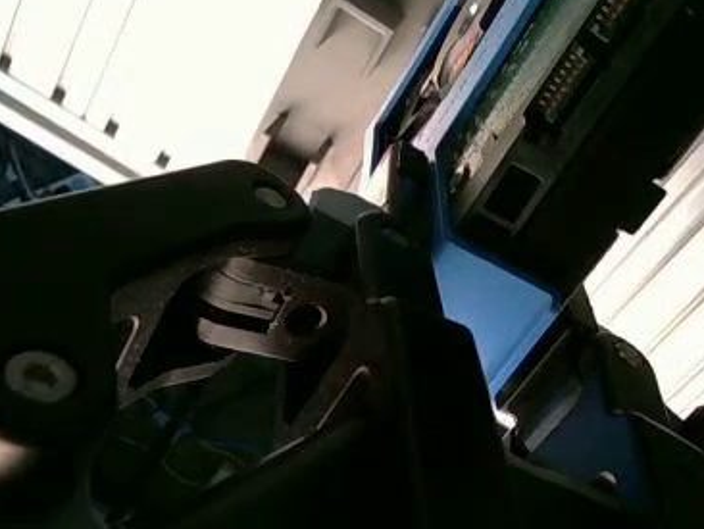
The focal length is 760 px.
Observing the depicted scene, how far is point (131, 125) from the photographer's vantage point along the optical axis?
53.1 centimetres

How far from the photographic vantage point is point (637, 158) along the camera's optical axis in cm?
12.3

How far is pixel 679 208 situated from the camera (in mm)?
484

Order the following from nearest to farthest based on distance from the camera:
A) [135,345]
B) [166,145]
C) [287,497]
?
[287,497], [135,345], [166,145]

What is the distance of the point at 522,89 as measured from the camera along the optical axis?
0.13 metres

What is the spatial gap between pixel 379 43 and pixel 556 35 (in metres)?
0.34

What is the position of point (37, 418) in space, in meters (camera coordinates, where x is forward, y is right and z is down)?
(0.068, -0.027, 0.014)

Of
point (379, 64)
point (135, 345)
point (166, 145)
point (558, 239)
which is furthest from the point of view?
point (166, 145)

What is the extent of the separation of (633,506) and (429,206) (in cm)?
6.7

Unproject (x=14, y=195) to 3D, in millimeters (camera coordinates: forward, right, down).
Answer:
(1568, -670, -137)

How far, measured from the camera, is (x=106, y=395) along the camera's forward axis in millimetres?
73

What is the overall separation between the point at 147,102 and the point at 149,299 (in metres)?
0.46

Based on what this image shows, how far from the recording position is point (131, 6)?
0.49 meters

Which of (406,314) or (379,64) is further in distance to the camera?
(379,64)

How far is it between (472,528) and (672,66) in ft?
0.27

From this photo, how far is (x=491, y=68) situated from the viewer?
15.3 cm

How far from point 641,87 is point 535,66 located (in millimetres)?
21

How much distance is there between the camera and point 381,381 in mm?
89

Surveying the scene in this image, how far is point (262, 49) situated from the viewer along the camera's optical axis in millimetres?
488

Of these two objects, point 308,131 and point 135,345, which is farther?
point 308,131

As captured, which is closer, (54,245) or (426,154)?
(54,245)

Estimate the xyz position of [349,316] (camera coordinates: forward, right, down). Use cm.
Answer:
(11.5, 0.0, 0.8)

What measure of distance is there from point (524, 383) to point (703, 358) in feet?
1.50
